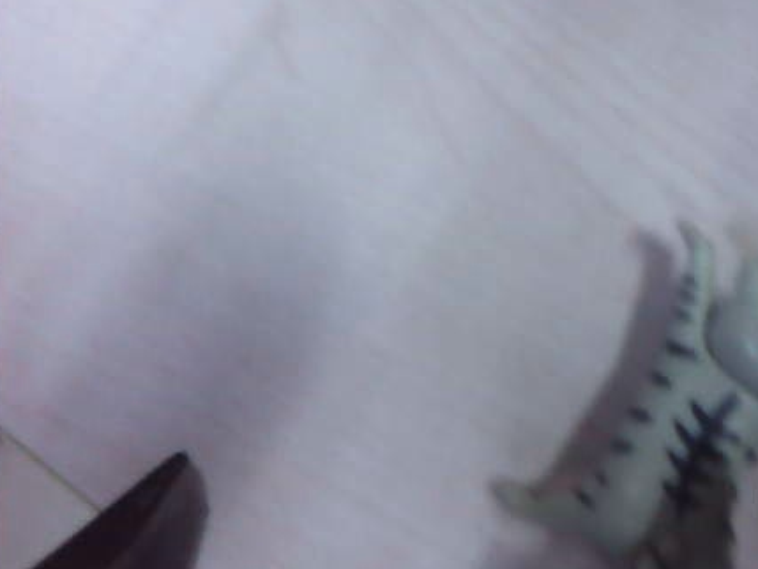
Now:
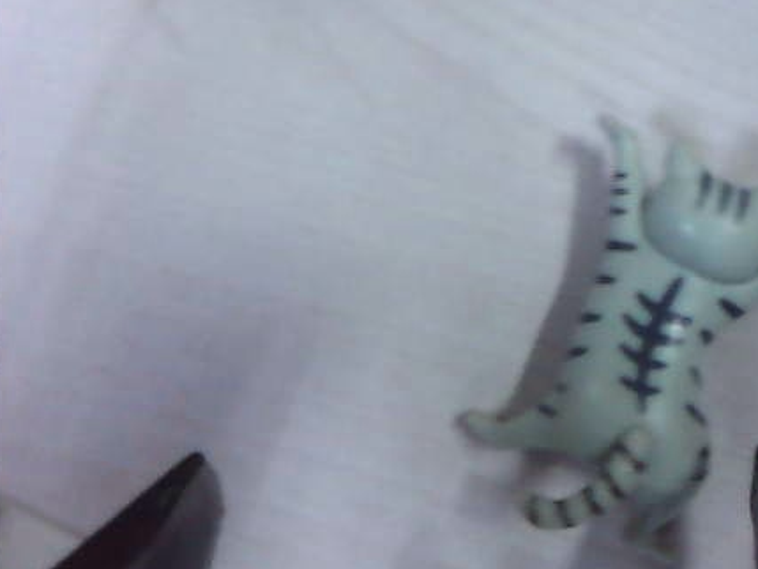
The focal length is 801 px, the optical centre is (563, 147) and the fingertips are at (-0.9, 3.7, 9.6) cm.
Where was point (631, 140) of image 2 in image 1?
[707, 250]
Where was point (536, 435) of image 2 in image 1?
[569, 520]
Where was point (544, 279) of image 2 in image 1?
[596, 362]
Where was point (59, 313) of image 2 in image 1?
[128, 303]
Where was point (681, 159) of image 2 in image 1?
[753, 279]
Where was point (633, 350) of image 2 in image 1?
[678, 457]
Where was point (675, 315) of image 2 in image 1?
[725, 431]
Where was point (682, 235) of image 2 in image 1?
[744, 354]
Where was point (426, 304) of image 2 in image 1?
[478, 363]
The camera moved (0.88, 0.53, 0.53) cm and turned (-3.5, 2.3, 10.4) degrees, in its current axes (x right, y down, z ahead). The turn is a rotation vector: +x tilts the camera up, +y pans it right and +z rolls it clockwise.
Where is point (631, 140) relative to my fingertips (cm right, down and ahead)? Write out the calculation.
Match in image 1: (707, 250)
Lens distortion: small
Corrected for the turn = (707, 250) rotated by (3.5, -2.3, -10.4) degrees = (685, 176)
Disparity in x = 685 - 631 = 54 px
Pixels from centre = 685 - 563 = 122 px
Depth = (focal length × move right - pixels from centre × move ahead) / disparity = (801 × 0.88 - 122 × 0.53) / 54 = (704.88 - 64.66) / 54 = 640.22 / 54 = 11.9 cm
Right of the camera = (x - centre x) × depth / focal length = (631 - 563) × 11.9 / 801 = 1.0 cm
Down from the camera = (y - centre y) × depth / focal length = (140 - 147) × 11.9 / 801 = -0.1 cm
Offset = (right, down, depth) - fingertips = (1.0, -0.1, 11.9) - (-0.9, 3.7, 9.6) = (1.9, -3.8, 2.3) cm
Between the fingers? no
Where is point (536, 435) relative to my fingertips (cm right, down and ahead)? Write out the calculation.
Match in image 1: (569, 520)
Lens distortion: small
Corrected for the turn = (569, 520) rotated by (3.5, -2.3, -10.4) degrees = (598, 458)
Disparity in x = 598 - 536 = 62 px
Pixels from centre = 598 - 563 = 35 px
Depth = (focal length × move right - pixels from centre × move ahead) / disparity = (801 × 0.88 - 35 × 0.53) / 62 = (704.88 - 18.55) / 62 = 686.33 / 62 = 11.1 cm
Right of the camera = (x - centre x) × depth / focal length = (536 - 563) × 11.1 / 801 = -0.4 cm
Down from the camera = (y - centre y) × depth / focal length = (435 - 147) × 11.1 / 801 = 4.0 cm
Offset = (right, down, depth) - fingertips = (-0.4, 4.0, 11.1) - (-0.9, 3.7, 9.6) = (0.5, 0.3, 1.5) cm
Between the fingers? maybe
